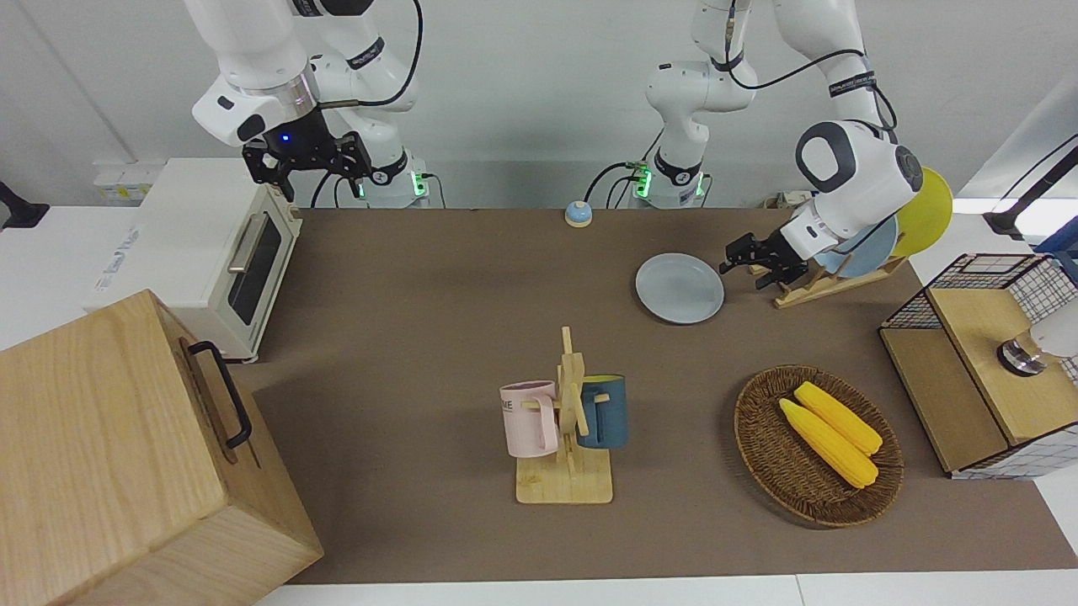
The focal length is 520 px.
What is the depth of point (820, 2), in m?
0.775
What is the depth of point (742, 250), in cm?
93.0
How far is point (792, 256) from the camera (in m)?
0.893
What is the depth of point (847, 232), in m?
0.820
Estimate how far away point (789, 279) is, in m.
0.986
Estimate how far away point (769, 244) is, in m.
0.915
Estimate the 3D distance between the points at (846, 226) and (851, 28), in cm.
30.7
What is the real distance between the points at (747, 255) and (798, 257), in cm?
9.0
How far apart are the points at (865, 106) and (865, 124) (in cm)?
5.9
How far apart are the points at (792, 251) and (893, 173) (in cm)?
19.2
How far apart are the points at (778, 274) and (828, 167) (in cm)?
23.6
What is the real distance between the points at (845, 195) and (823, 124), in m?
0.119
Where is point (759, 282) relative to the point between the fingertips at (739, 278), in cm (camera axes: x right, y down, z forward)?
4.3, 0.8, 0.6
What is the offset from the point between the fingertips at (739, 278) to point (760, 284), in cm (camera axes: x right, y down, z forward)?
4.4, 1.2, 0.0
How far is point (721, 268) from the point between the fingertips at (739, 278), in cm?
5.6
